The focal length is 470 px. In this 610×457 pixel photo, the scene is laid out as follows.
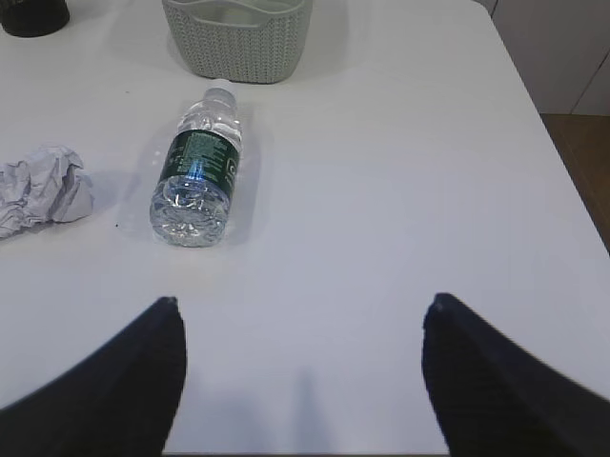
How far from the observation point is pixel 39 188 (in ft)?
1.174

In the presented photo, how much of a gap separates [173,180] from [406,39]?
1.263 feet

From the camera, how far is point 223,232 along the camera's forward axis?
386 millimetres

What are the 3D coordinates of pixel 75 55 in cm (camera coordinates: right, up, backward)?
(-26.8, 17.9, -54.7)

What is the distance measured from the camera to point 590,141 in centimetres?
159.4

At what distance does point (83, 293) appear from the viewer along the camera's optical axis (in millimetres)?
357

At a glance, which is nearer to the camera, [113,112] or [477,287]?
[477,287]

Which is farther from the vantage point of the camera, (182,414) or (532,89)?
(532,89)

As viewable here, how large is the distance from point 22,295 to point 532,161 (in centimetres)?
46.6

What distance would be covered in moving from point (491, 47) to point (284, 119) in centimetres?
29.8

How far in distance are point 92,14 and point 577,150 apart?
151.8cm

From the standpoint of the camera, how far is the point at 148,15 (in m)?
0.608

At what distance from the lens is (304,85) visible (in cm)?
53.1

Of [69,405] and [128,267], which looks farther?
[128,267]

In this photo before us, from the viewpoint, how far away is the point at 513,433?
0.074 metres

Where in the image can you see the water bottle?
(195, 171)

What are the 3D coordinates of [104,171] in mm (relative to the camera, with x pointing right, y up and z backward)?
(-188, 36, -436)

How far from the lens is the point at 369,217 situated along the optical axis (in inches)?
16.37
